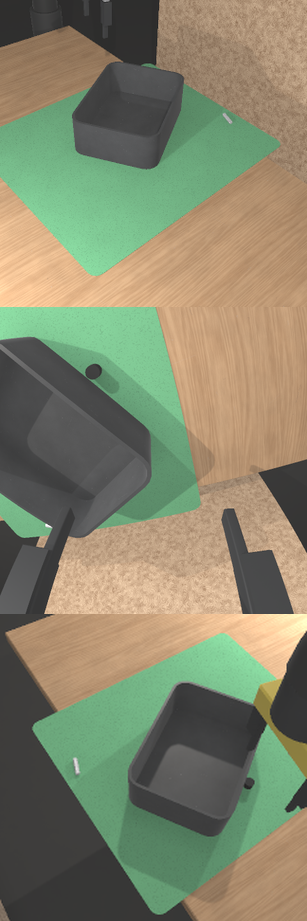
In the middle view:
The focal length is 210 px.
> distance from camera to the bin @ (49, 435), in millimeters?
275
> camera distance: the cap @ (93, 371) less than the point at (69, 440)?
yes
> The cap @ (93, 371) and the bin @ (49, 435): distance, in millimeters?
115
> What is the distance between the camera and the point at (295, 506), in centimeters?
134.0
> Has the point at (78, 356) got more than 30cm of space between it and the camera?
no
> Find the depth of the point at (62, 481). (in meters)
0.319
